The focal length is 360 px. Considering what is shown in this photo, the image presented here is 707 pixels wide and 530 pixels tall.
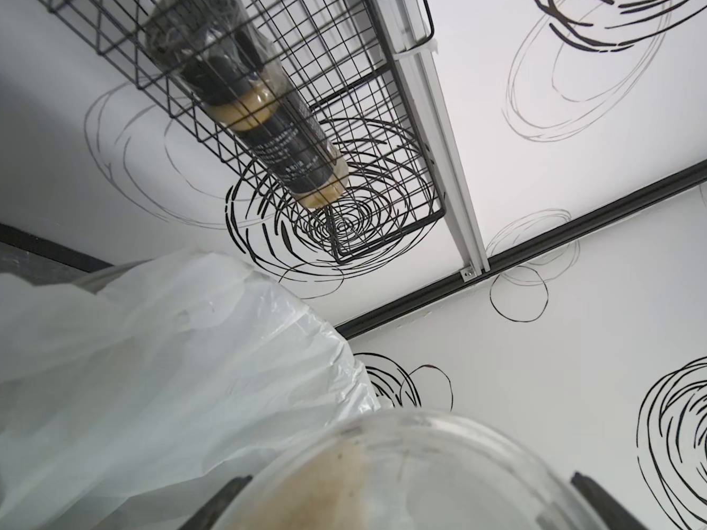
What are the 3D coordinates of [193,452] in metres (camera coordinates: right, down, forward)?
(-0.107, 0.121, 0.255)

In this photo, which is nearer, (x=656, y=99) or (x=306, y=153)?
(x=306, y=153)

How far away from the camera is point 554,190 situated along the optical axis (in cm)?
58.1

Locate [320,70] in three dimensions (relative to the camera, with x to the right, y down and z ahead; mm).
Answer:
(-25, -152, 313)

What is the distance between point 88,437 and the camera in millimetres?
178

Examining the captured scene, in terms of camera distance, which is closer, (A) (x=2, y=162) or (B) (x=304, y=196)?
(B) (x=304, y=196)

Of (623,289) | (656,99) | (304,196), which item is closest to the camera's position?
(304,196)

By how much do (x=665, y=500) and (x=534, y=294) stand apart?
1.247ft

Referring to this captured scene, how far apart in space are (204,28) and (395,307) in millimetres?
683

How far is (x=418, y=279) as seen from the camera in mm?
738

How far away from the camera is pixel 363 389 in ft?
0.848

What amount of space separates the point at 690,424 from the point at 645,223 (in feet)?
1.176

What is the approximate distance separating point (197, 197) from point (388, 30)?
0.279 metres

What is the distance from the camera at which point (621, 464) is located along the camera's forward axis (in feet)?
1.715

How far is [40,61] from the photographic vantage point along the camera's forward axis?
1.031ft

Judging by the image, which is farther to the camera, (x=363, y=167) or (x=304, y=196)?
(x=363, y=167)

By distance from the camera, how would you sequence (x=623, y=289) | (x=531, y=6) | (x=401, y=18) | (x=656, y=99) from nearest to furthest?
(x=401, y=18), (x=531, y=6), (x=656, y=99), (x=623, y=289)

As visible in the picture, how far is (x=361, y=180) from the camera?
48.1 centimetres

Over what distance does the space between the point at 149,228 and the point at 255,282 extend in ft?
1.107

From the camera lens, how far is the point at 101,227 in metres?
0.453

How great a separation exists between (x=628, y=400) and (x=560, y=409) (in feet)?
0.380

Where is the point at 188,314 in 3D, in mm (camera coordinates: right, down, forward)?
(-69, 21, 165)

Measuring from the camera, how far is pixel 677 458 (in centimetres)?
49.0
